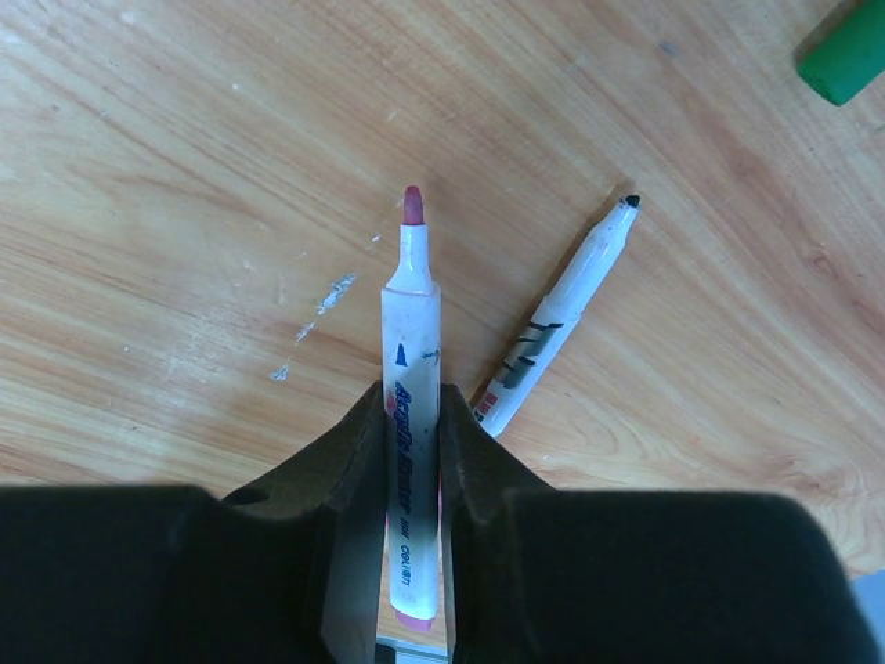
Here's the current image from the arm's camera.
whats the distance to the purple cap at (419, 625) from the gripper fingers approx 58mm
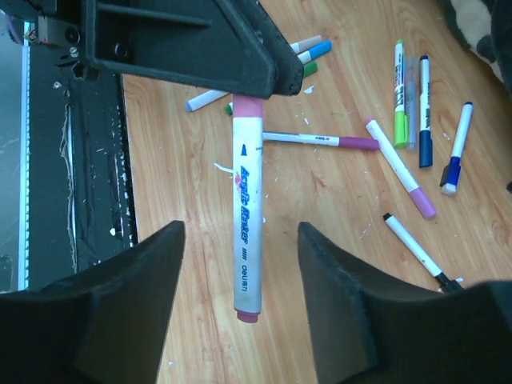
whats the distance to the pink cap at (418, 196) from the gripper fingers approx 235mm
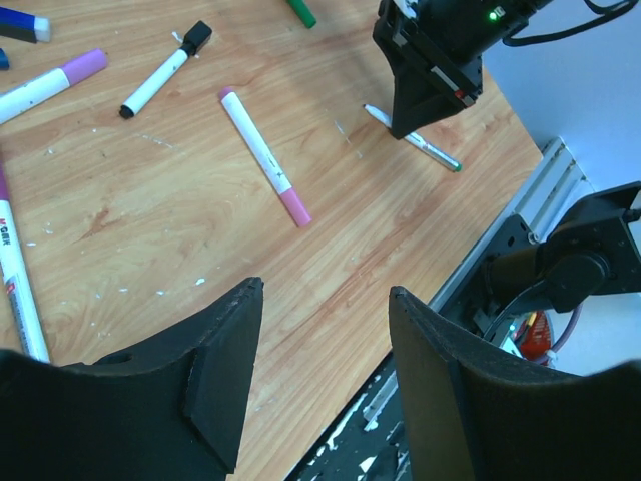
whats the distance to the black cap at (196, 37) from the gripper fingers approx 249mm
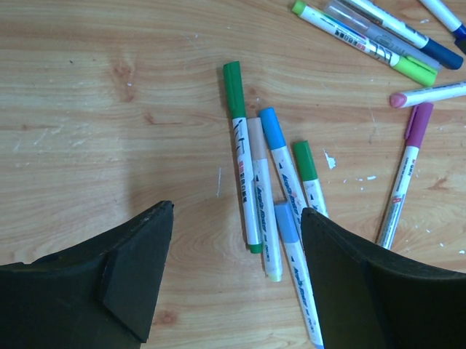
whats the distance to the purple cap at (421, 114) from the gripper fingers approx 199mm
